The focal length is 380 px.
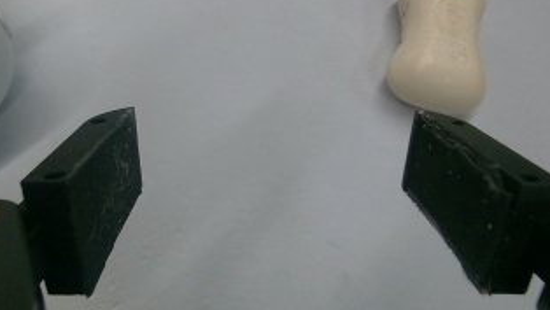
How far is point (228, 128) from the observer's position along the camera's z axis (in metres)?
0.20

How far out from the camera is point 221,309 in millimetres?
168

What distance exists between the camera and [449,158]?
90 mm

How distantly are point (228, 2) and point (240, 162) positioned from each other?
0.11 meters

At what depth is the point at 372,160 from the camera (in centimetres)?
20.4

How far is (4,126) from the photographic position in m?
0.19

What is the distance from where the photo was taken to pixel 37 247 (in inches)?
2.80

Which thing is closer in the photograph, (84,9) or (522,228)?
(522,228)

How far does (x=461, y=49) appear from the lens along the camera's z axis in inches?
7.78

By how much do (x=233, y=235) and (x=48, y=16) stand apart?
171 mm

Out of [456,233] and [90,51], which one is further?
[90,51]

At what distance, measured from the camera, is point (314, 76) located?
0.22 m

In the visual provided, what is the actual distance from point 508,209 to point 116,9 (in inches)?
8.92

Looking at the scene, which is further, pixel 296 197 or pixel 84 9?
pixel 84 9

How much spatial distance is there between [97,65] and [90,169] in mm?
153

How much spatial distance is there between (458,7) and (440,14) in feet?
0.04

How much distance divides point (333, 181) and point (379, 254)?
41 millimetres

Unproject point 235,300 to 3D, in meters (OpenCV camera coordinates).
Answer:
(-0.018, 0.064, 0.170)

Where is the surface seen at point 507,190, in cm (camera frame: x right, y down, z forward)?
(4.4, 0.7, 7.6)

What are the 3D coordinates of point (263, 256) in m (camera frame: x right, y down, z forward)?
(-0.006, 0.047, 0.179)

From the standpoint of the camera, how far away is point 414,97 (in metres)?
0.20

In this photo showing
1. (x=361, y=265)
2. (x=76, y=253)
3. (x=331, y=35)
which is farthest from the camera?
(x=331, y=35)

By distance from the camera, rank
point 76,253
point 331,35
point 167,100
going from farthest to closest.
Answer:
point 331,35 → point 167,100 → point 76,253
